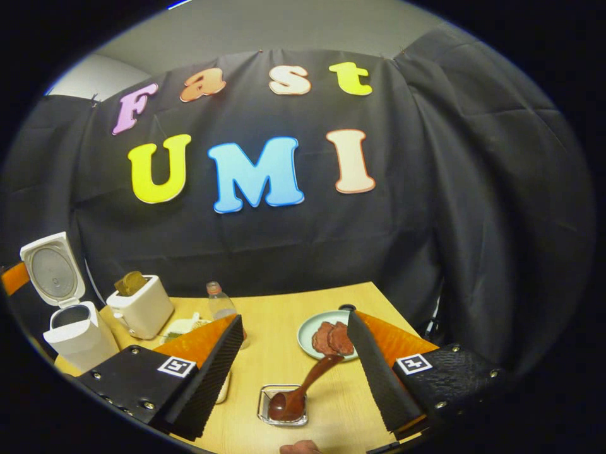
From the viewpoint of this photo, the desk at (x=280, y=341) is 446 millimetres away.
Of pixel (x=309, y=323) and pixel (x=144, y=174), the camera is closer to pixel (x=309, y=323).
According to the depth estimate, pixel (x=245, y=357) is 384 millimetres from the camera.
